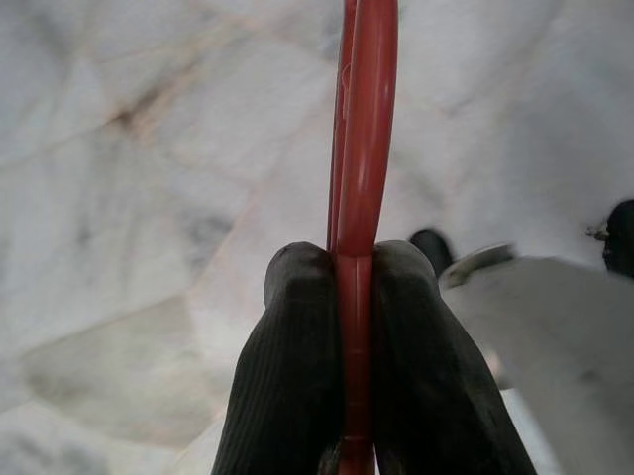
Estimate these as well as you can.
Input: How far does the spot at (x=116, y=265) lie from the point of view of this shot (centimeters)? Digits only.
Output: 68.6
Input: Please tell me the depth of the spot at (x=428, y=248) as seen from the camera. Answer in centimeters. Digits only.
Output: 61.0
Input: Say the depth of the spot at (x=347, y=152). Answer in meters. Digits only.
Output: 0.076
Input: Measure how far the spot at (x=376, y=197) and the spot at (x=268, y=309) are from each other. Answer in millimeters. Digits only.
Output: 29
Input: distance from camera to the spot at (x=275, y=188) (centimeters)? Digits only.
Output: 64.2
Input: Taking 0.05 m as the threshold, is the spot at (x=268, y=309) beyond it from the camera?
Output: yes
